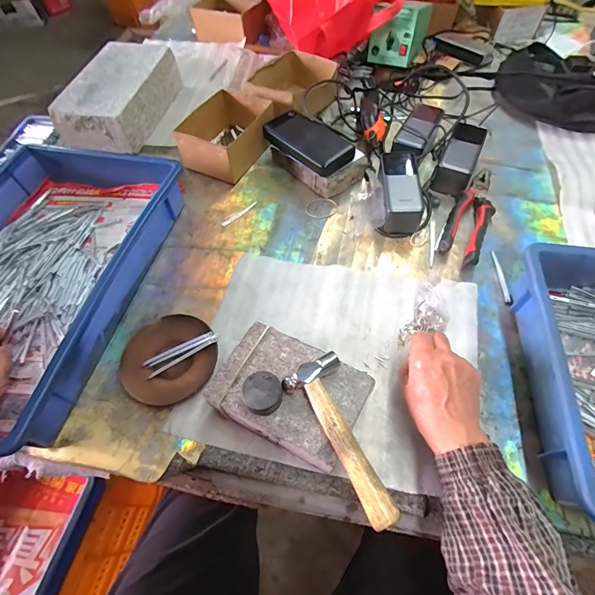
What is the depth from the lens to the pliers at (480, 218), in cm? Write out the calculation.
Edge pixels: (490, 180), (461, 265)
True size across the view ≈ 13.9 cm
Size in the image = √((490 - 461)² + (265 - 180)²) = 90 px
Focal length ≈ 350 px
Distance from the camera = focal length · true size / size in the image = 350 · 13.9 / 90 = 54.1 cm
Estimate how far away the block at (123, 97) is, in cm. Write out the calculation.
Edge pixels: (55, 98), (176, 98)
True size across the view ≈ 23.9 cm
Size in the image = 176 - 55 = 121 px
Distance from the camera = focal length · true size / size in the image = 350 · 23.9 / 121 = 69.1 cm
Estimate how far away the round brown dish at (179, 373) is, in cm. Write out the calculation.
Edge pixels: (120, 360), (216, 360)
True size across the view ≈ 12.1 cm
Size in the image = 216 - 120 = 96 px
Distance from the camera = focal length · true size / size in the image = 350 · 12.1 / 96 = 44.1 cm
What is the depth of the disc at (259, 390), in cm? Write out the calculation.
Edge pixels: (262, 371), (262, 415)
True size across the view ≈ 4.4 cm
Size in the image = 415 - 371 = 44 px
Distance from the camera = focal length · true size / size in the image = 350 · 4.4 / 44 = 35.0 cm
